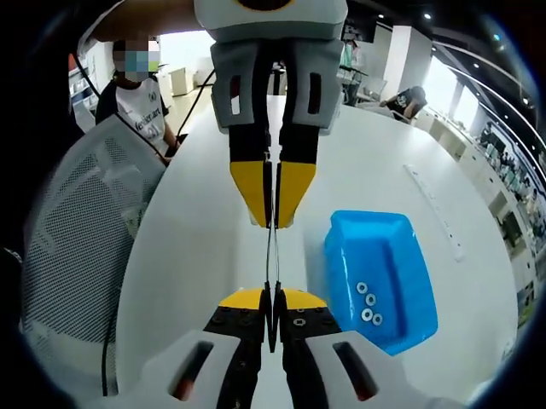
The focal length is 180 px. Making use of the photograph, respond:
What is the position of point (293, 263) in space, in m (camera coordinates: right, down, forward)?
(0.022, 0.067, 0.210)

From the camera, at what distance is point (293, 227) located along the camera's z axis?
245 millimetres

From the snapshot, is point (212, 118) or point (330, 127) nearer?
point (330, 127)

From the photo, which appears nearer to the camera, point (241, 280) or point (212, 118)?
point (241, 280)

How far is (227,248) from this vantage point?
0.216 meters

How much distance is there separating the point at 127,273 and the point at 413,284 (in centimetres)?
37.4

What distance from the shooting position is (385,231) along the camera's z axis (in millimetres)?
223

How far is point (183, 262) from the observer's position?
19.6 cm

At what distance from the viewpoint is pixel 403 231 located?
20.1 cm

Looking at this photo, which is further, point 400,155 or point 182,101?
point 182,101

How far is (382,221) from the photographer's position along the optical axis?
20.8 cm

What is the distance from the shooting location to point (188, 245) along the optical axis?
0.693 ft

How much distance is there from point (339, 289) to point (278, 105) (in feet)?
2.011

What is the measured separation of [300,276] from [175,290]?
0.492 feet

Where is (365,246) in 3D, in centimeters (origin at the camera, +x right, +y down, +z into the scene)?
(12.8, 5.4, 22.7)

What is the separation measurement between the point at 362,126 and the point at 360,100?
9.014 feet

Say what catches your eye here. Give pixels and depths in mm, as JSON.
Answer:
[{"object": "blue container", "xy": [376, 248], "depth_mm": 226}, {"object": "tweezers", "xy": [274, 256], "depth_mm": 214}]

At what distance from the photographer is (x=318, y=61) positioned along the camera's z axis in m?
0.077
